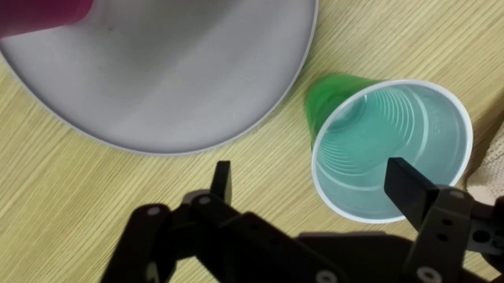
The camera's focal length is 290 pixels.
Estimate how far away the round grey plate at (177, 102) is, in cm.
25.6
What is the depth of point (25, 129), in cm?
28.4
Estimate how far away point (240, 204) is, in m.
0.318
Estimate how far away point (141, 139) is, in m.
0.285
